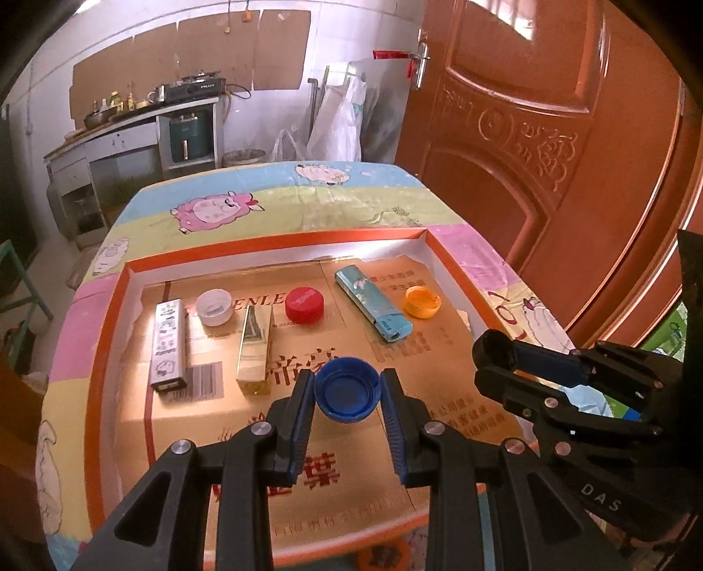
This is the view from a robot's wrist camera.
Input: What's the grasp width for the red cap seen at (x=305, y=303)?
Output: 30 mm.
Input: Which is the more distant of the blue cap seen at (x=346, y=388) and the orange-rimmed tray?
Output: The orange-rimmed tray.
Input: I'm wondering how far the blue cap seen at (x=346, y=388) is from the red cap seen at (x=305, y=303).
Output: 91 mm.
Input: distance camera the red cap seen at (x=305, y=303)
Output: 198 mm.
